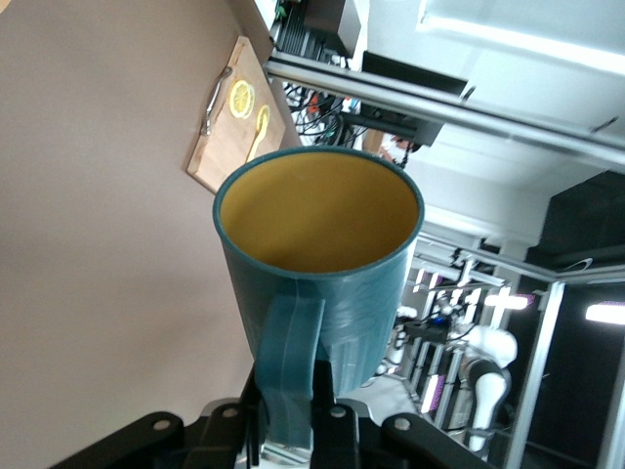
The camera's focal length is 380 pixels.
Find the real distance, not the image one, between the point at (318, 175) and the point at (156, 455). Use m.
around 0.125 meters
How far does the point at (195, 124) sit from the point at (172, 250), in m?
around 0.199 meters
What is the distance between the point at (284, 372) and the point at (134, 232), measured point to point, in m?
around 0.444 meters
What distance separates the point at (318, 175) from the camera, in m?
around 0.179 meters
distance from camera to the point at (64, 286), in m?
around 0.404 meters
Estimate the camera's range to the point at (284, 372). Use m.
around 0.113 meters
